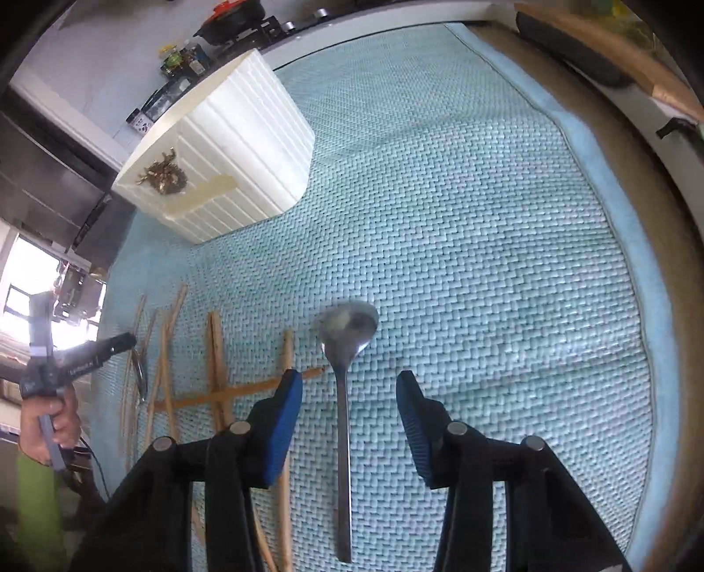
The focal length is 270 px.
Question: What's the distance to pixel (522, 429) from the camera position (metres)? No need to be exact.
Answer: 0.11

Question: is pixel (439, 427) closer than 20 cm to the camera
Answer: yes

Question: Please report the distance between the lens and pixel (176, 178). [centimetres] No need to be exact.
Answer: 16

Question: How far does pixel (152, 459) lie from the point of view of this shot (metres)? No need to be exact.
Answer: 0.06

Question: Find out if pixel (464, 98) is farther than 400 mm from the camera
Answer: no

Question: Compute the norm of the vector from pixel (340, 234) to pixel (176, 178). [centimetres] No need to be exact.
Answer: 14

